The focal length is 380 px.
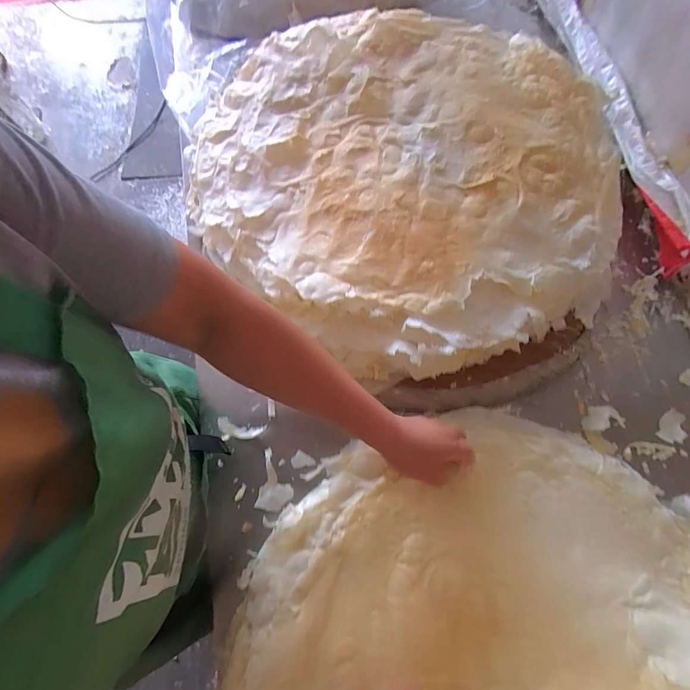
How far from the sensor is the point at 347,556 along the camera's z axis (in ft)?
1.558

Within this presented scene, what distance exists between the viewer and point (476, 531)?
47.6 centimetres

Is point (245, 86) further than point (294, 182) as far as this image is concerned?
Yes

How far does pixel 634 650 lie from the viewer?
1.341 feet

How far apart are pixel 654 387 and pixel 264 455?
0.586 meters

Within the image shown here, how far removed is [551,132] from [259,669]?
0.814 meters

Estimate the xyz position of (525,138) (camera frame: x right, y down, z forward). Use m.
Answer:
(0.268, -0.304, 0.565)

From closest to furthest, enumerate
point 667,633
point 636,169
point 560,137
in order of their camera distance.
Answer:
point 667,633 < point 560,137 < point 636,169

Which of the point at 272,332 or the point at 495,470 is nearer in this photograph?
the point at 272,332

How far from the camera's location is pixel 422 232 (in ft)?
1.788

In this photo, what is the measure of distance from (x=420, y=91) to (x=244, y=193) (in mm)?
327

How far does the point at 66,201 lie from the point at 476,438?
0.490 metres

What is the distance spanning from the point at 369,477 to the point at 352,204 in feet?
1.274

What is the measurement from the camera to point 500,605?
1.464 feet

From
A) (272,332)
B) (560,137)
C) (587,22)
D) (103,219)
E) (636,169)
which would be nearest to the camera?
(103,219)

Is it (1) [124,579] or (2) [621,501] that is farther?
(2) [621,501]

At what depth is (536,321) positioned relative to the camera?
525mm

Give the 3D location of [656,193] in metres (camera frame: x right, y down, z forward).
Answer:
(0.503, -0.242, 0.602)

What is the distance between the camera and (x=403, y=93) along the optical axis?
0.635m

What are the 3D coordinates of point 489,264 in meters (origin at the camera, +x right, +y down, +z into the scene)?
(0.202, -0.110, 0.526)

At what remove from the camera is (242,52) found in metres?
0.765

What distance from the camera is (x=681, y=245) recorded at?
562 millimetres

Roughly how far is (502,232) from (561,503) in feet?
1.239
